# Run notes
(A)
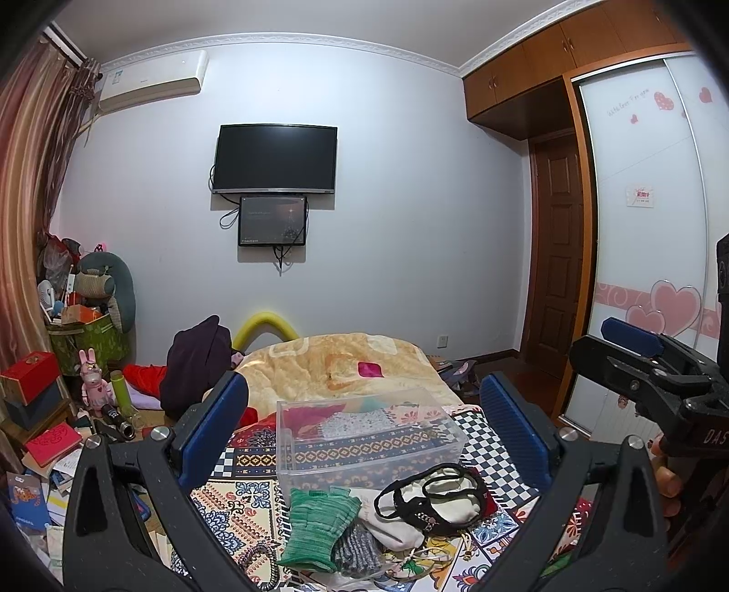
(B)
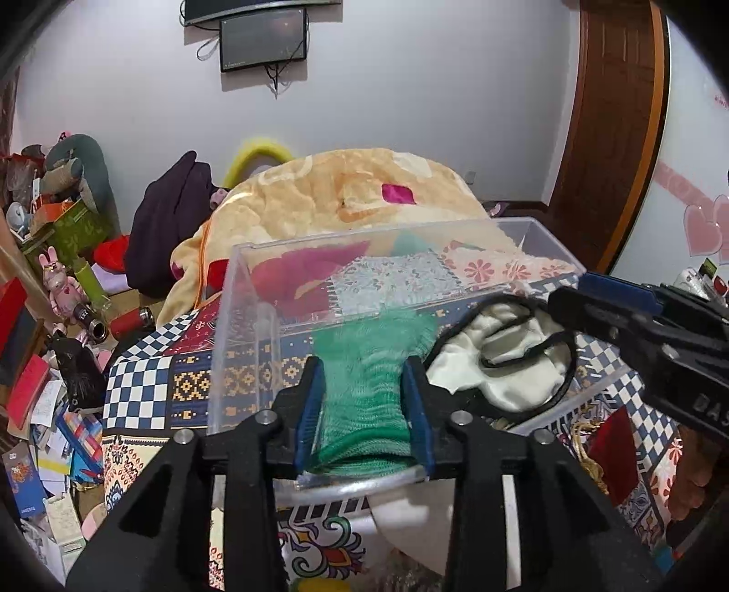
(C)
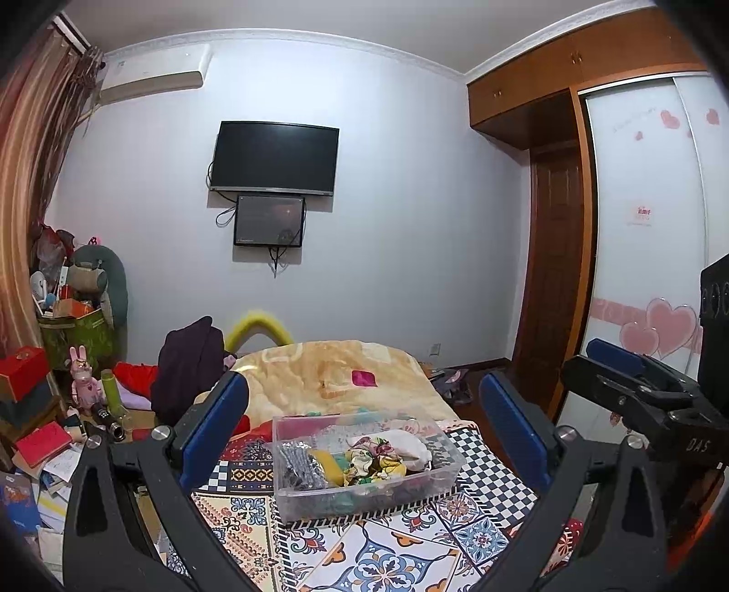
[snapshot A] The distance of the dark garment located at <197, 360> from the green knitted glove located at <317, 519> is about 2.7 feet.
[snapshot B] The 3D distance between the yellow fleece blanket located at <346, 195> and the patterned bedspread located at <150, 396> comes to 1.9 feet.
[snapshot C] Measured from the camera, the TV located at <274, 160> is 4.6 feet away.
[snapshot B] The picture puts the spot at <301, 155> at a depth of 4.3 feet.
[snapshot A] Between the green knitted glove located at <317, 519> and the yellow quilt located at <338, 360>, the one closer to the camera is the green knitted glove.
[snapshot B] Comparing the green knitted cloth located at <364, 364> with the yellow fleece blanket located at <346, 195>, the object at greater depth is the yellow fleece blanket.
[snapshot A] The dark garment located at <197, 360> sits 2.7 feet from the camera.
